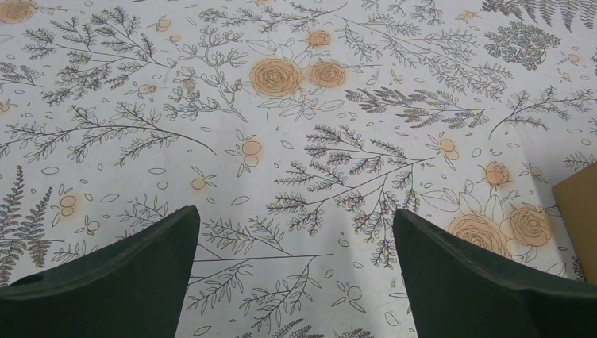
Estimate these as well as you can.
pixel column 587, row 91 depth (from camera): 27.5 centimeters
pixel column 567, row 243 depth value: 21.3 centimeters
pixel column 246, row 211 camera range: 21.1 centimeters
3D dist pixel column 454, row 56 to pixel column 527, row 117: 7.6 centimeters
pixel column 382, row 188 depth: 22.4 centimeters
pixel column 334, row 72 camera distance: 26.9 centimeters
